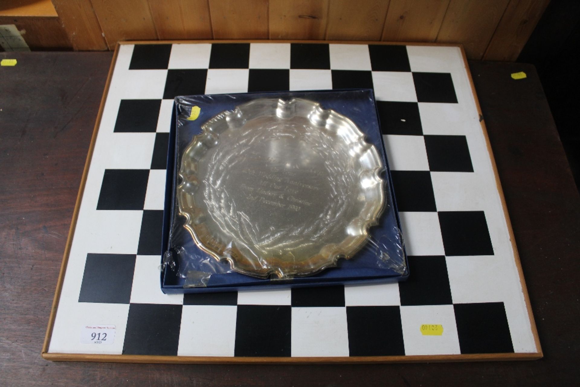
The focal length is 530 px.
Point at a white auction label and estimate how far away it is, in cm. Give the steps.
Position in the image: (97, 334)
Edges: (80, 335), (114, 333)
Span in pixels = √((114 - 80)² + (335 - 333)²) = 34 px
Real span ≈ 3.7 cm
Depth = focal length · real span / span in pixels = 530 · 3.7 / 34 = 57.7 cm
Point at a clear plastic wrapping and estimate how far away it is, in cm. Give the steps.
Position in the image: (279, 191)
Edges: (167, 191), (390, 194)
Span in pixels = √((390 - 167)² + (194 - 191)²) = 223 px
Real span ≈ 27.2 cm
Depth = focal length · real span / span in pixels = 530 · 27.2 / 223 = 64.6 cm
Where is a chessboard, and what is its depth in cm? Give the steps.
Position in the image: (297, 320)
Edges: (74, 222), (506, 219)
Span in pixels = √((506 - 74)² + (222 - 219)²) = 432 px
Real span ≈ 52.3 cm
Depth = focal length · real span / span in pixels = 530 · 52.3 / 432 = 64.2 cm
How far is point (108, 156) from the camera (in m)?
0.69
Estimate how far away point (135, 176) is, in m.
0.68
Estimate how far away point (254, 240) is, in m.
0.61
